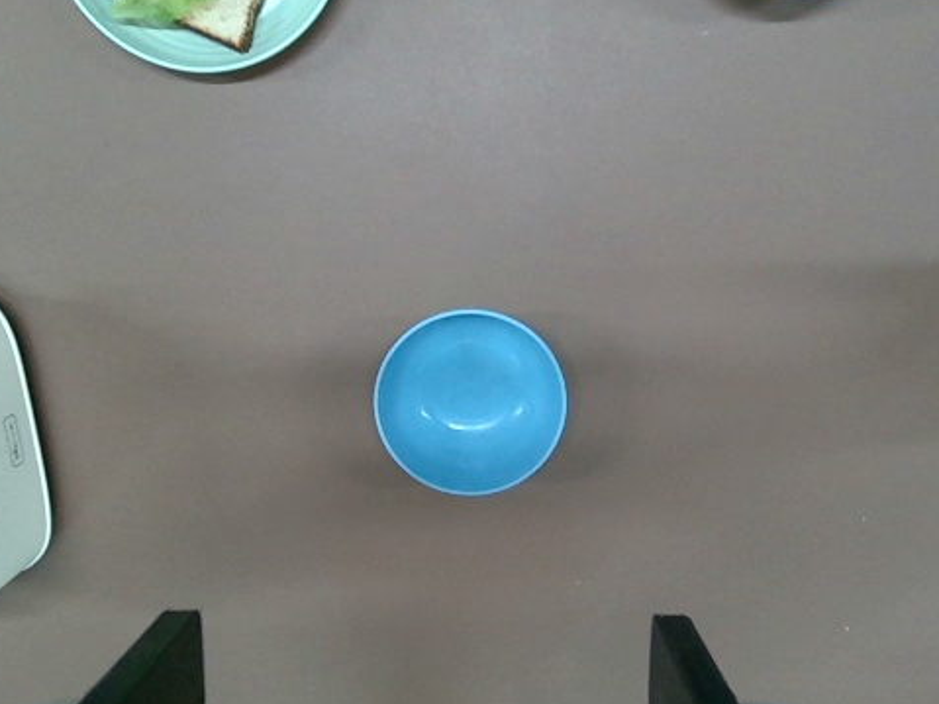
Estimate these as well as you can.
> Guess how far the blue bowl at 469,399 is from the lens.
22.7 in
> What lateral correction lines the TCP up with the blue bowl at 469,399?
Right: 0.1 in
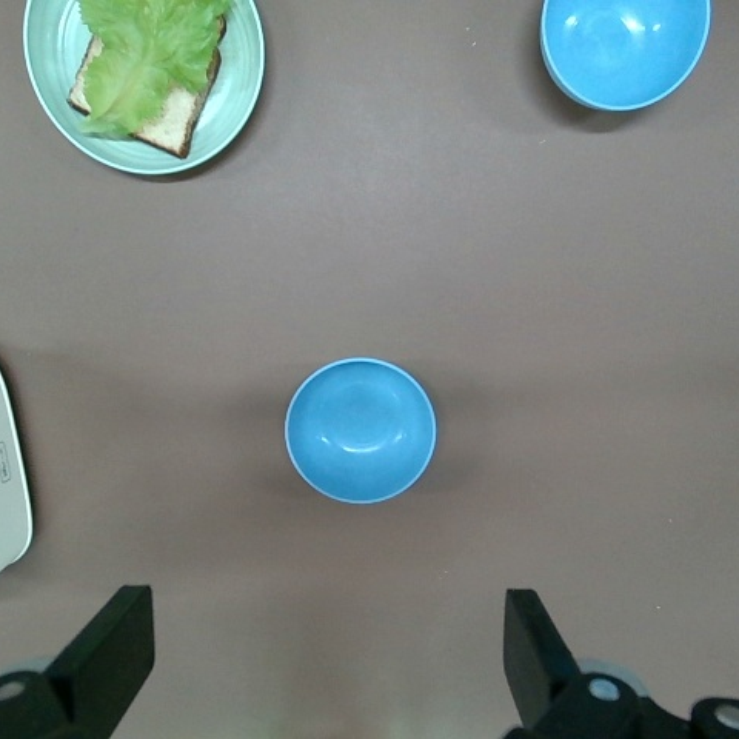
> Guess how far the blue bowl at 359,416 is from the lens.
22.7 in
